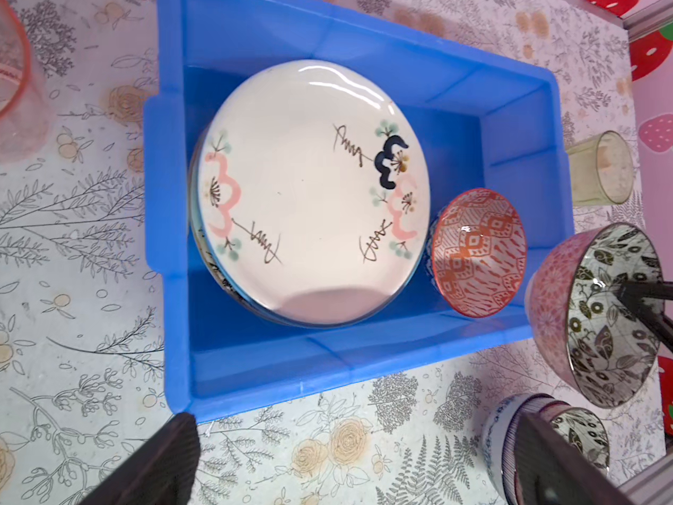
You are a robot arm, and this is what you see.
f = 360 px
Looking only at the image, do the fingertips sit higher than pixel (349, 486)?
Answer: yes
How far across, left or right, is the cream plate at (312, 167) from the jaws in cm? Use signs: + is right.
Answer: -3.6
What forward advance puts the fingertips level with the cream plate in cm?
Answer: 23.0
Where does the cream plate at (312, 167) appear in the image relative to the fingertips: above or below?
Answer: above
